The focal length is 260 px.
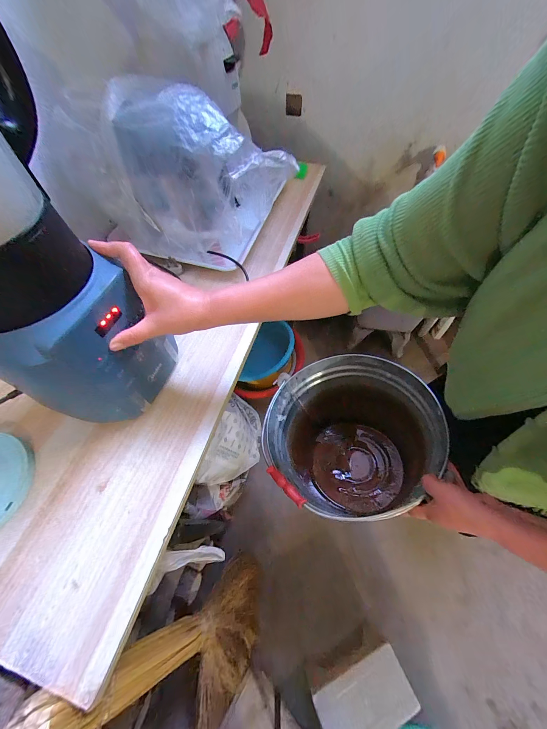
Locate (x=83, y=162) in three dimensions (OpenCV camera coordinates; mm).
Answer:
(-313, -335, 435)

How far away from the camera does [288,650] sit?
0.752 meters

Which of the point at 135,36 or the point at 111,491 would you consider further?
the point at 135,36

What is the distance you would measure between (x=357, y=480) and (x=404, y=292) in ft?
1.739

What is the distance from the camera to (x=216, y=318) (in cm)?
33.2

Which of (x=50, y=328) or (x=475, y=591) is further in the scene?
(x=475, y=591)

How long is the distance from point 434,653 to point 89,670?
97.2 centimetres

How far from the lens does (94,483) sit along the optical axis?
36.9cm

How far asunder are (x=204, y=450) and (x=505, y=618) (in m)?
1.127

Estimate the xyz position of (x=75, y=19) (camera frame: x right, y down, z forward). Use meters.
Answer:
(-0.381, -0.662, 0.506)

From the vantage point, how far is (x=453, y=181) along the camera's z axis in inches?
8.42

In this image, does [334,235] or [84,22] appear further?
[334,235]

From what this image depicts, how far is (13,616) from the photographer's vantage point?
0.297 meters

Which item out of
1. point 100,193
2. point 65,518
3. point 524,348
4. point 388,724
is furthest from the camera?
point 388,724

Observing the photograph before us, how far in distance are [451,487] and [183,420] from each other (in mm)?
409

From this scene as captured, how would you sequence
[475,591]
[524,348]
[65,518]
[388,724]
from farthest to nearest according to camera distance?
[475,591], [388,724], [65,518], [524,348]

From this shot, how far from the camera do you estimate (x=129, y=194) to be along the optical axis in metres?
0.475

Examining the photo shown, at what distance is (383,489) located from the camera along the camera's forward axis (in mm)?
639

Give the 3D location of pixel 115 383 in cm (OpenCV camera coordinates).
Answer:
(-20.2, 2.4, 33.8)

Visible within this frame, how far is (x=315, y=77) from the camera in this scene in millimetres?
843

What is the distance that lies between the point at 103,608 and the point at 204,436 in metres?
0.217

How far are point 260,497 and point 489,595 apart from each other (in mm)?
791

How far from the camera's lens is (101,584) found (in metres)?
0.315
